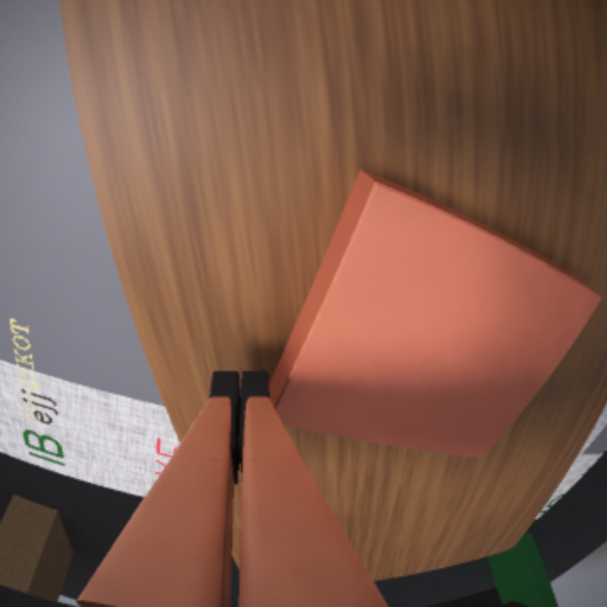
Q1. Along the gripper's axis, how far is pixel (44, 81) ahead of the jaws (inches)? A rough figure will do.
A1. Approx. 1 inch.

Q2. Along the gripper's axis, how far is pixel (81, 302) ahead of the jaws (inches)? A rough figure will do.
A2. Approx. 1 inch.

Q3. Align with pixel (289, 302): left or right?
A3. That's right.

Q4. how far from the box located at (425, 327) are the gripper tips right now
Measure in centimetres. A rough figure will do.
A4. My estimate: 7 centimetres.

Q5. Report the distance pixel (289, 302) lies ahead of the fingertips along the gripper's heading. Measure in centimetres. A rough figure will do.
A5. Approx. 2 centimetres.

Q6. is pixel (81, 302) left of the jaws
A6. yes

